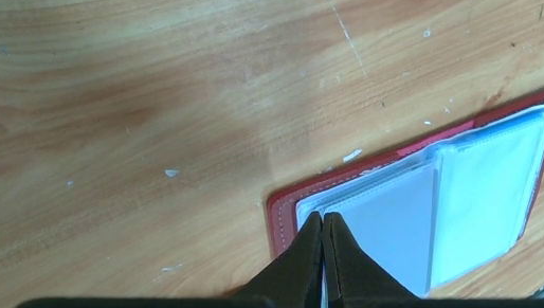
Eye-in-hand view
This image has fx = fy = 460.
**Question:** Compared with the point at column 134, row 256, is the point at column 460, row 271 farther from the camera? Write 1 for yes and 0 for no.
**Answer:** 1

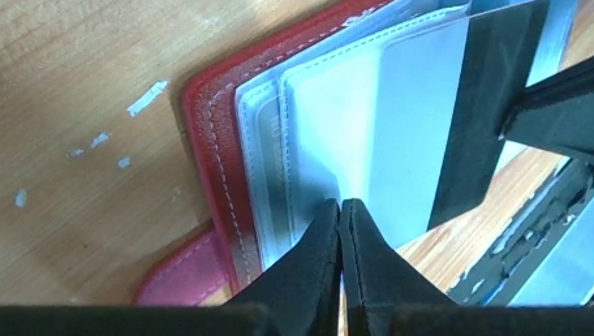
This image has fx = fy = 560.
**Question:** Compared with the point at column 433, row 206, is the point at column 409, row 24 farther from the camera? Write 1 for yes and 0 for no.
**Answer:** 0

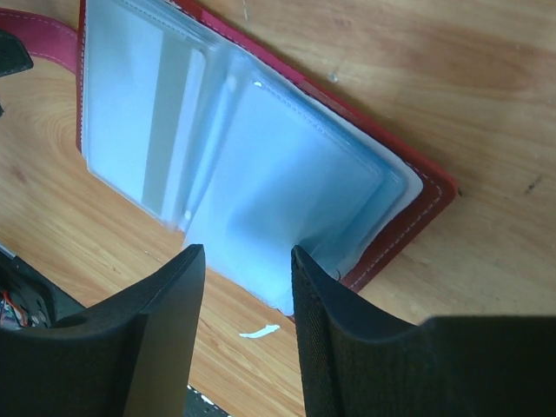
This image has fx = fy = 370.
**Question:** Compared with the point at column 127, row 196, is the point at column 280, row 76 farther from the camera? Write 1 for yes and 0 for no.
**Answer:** 0

